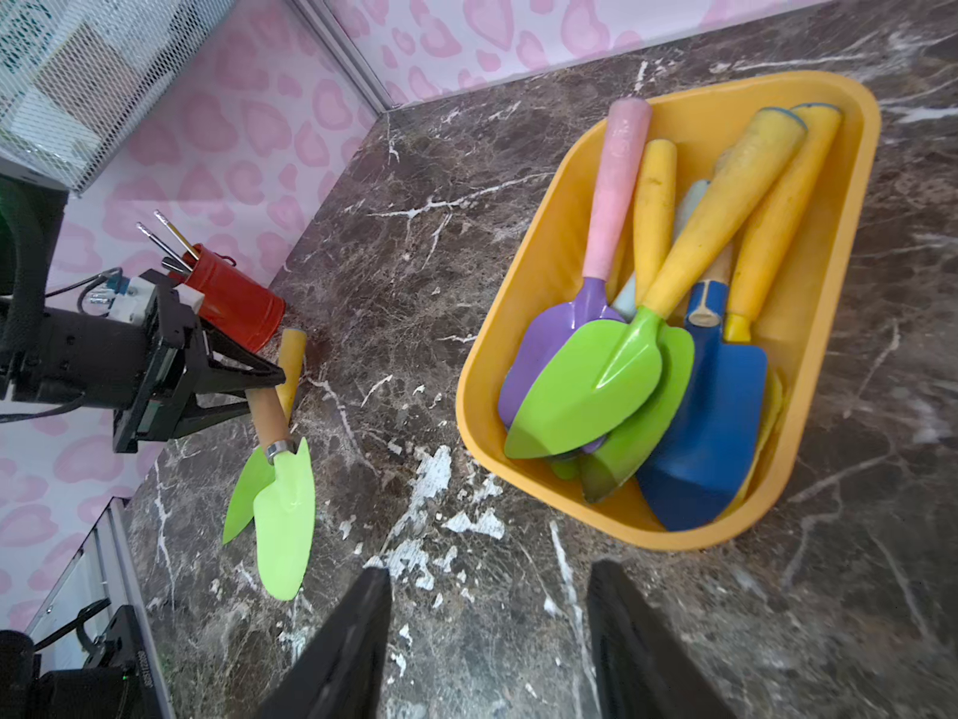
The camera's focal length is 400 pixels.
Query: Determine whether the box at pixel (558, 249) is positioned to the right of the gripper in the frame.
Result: yes
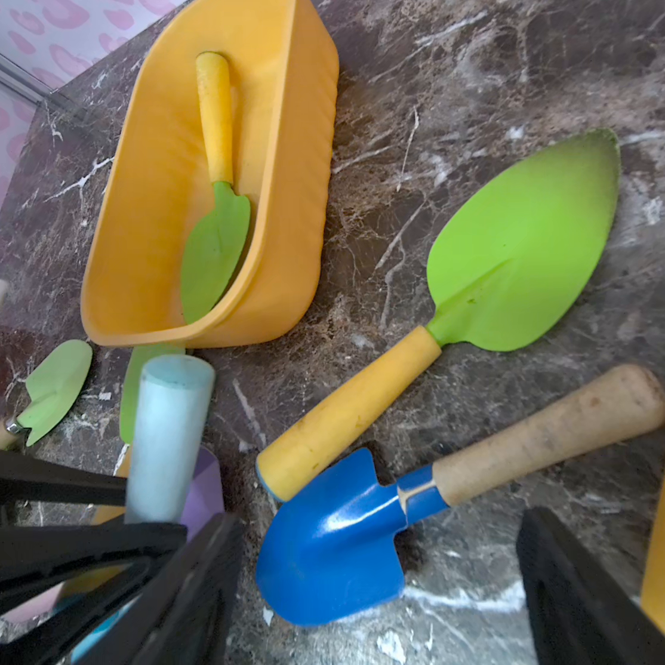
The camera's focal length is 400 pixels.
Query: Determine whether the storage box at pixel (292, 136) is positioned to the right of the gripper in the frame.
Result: no
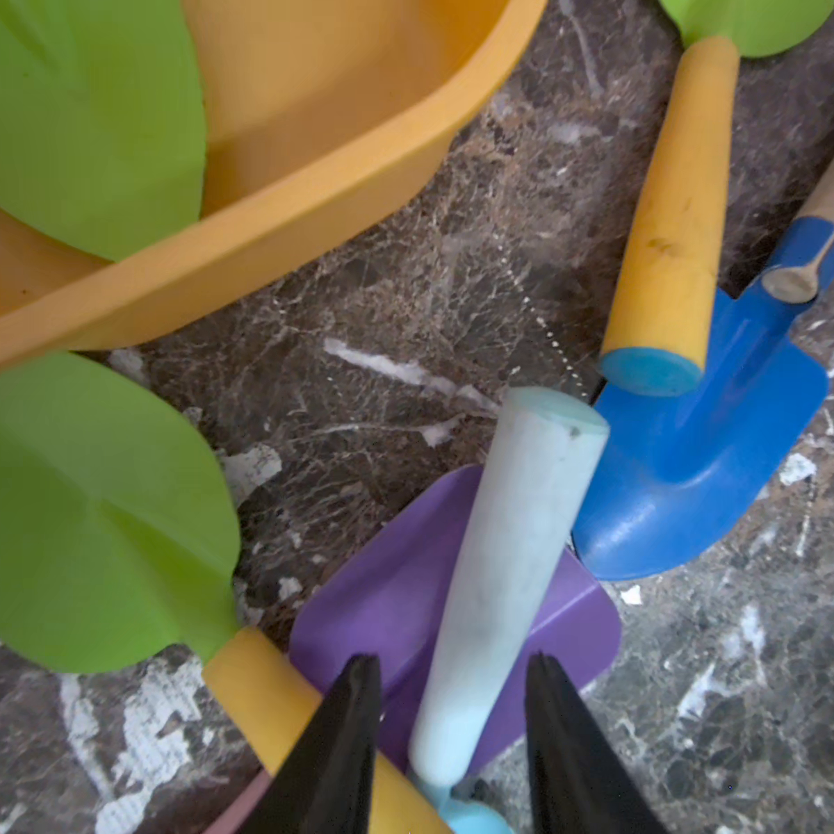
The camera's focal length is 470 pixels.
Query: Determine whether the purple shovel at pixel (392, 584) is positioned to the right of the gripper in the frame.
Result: no
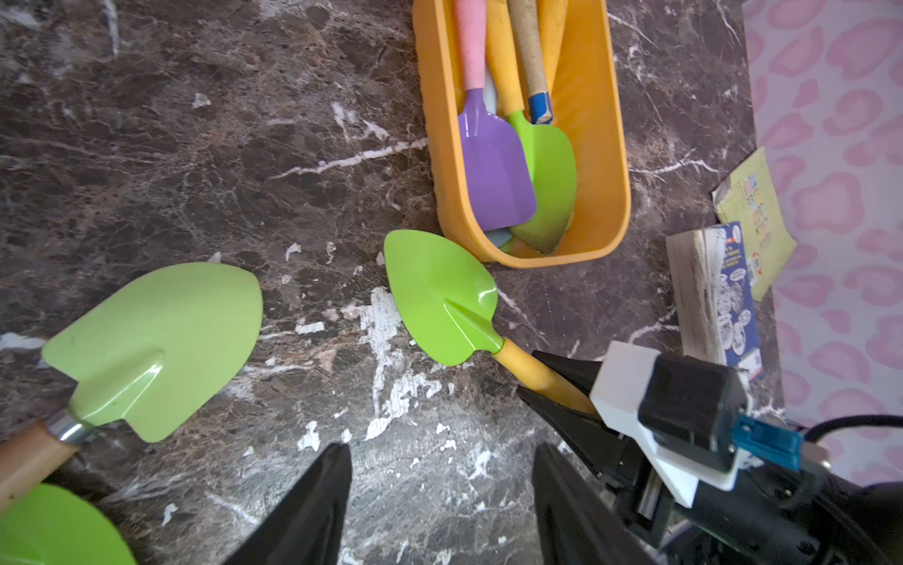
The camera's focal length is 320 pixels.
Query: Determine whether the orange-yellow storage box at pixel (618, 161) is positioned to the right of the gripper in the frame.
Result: yes
